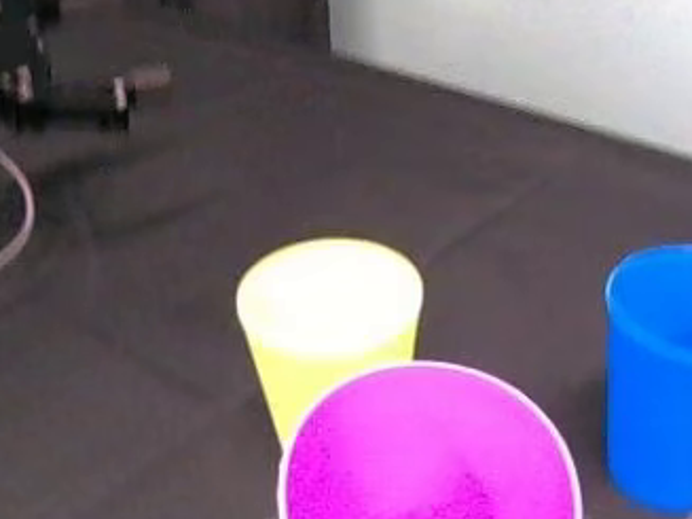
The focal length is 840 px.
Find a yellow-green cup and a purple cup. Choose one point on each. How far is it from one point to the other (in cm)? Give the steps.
Yellow-green cup: pixel (329, 308), depth ≈ 31.8 cm
Purple cup: pixel (432, 511), depth ≈ 19.4 cm
Difference in the image plane ≈ 5.3 cm
Depth difference = 31.8 - 19.4 = 12.4 cm
Straight-line distance = √(difference in the image plane² + depth difference²) = √(5.3² + 12.4²) = 13.5 cm
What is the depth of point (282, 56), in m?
0.72
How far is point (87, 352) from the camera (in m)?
0.40
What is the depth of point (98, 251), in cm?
47.1
